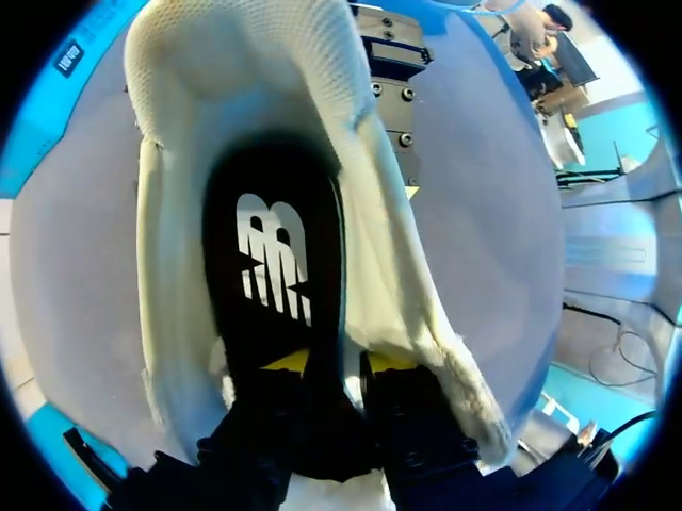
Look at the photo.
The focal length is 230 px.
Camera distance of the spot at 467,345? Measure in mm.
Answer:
approx. 157 mm
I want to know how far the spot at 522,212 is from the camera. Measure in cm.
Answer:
approx. 16.7 cm
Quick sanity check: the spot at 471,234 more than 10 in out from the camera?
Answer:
no
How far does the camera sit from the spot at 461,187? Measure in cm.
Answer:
approx. 15.0 cm
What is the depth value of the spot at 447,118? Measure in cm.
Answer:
approx. 14.7 cm
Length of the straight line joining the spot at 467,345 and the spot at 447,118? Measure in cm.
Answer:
approx. 19.3 cm
